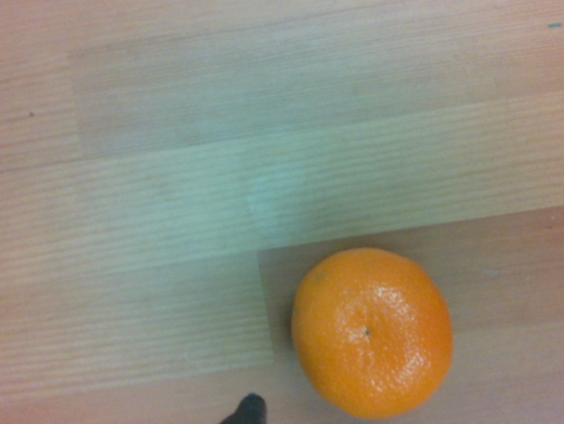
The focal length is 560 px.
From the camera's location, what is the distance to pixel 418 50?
19.5 cm

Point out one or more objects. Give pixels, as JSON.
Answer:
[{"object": "tangerine", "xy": [372, 331]}]

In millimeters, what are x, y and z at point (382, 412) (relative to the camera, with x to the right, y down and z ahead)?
(29, 59, 166)

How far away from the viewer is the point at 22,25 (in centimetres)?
19.4

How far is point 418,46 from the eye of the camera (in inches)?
7.70

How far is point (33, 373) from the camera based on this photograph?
191mm

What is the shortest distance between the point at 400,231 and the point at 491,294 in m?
0.04

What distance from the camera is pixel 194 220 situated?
193mm

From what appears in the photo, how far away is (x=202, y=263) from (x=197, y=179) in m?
0.03

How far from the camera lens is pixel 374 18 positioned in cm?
19.6

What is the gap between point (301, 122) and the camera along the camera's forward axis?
0.19m

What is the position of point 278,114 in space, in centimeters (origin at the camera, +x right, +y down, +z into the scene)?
(-0.1, -3.4, 19.4)

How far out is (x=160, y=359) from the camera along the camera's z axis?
0.628 feet

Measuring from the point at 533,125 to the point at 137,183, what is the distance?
13.7 cm
